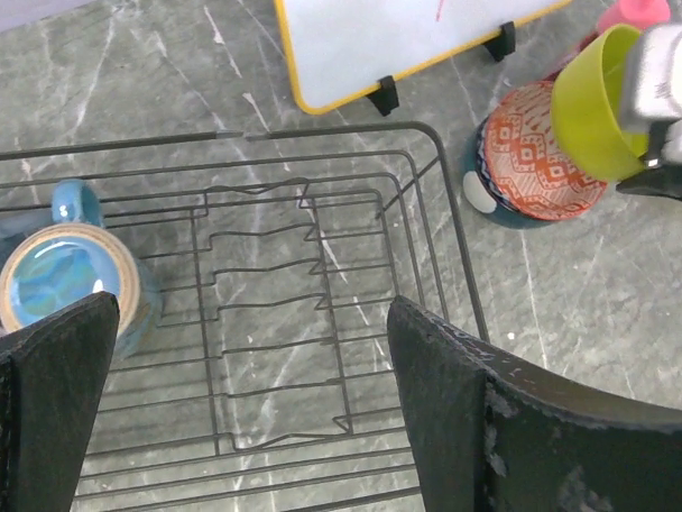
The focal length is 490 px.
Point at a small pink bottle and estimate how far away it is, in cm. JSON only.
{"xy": [639, 9], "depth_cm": 38.9}
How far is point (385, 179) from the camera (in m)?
0.47
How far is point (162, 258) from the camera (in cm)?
43.6
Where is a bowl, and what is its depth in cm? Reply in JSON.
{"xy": [602, 149], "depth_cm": 31.6}
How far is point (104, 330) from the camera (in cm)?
13.8
